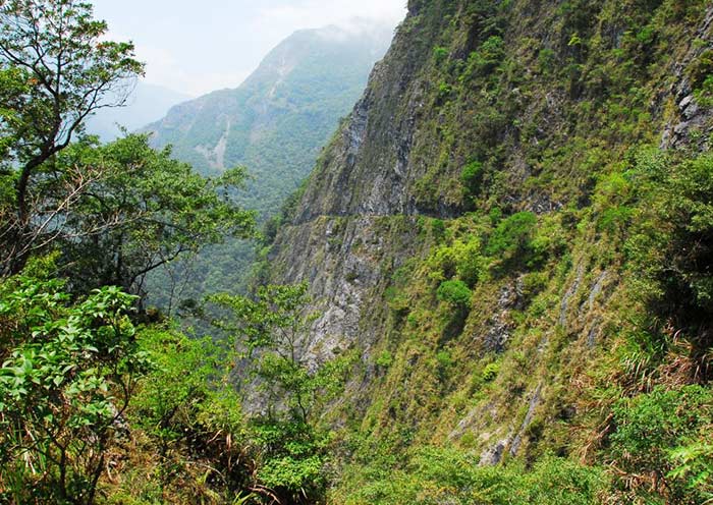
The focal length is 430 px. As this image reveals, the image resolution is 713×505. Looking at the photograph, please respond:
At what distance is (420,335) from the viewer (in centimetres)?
2141

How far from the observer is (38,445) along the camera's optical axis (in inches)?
124

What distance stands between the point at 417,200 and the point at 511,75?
30.8 ft

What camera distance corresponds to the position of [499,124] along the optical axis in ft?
74.0

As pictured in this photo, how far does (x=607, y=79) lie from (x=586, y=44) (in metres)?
3.00

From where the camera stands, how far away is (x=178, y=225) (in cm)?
1305

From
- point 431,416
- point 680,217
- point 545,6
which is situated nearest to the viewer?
point 680,217

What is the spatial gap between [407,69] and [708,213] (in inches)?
1432

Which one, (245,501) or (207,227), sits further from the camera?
(207,227)

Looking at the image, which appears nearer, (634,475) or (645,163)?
(634,475)

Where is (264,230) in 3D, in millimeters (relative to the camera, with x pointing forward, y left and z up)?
(71062, 15207, 3613)

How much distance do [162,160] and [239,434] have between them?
35.3 feet

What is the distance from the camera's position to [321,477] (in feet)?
20.6

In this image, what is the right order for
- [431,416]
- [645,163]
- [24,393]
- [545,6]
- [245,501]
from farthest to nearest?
[545,6] → [431,416] → [645,163] → [245,501] → [24,393]

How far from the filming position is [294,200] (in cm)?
6644

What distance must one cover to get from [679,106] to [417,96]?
2620 cm

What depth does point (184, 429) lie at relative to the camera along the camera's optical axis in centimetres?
550

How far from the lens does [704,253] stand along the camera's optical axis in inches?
248

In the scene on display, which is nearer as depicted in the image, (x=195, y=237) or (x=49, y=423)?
(x=49, y=423)

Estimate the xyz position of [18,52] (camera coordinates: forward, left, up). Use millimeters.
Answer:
(8508, 6669, 3953)

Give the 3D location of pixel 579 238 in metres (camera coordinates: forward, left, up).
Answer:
(14.23, -7.35, 0.45)

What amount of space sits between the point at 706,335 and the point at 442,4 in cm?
3685

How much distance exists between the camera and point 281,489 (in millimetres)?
5891
